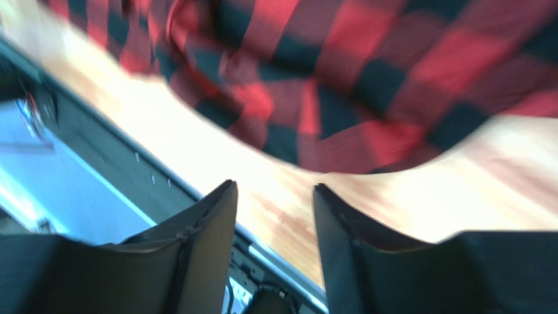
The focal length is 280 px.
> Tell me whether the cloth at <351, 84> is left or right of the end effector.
Right
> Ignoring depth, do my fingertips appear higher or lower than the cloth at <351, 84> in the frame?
Lower
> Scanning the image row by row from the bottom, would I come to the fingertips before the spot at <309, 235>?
No
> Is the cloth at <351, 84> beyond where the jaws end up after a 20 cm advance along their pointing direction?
No
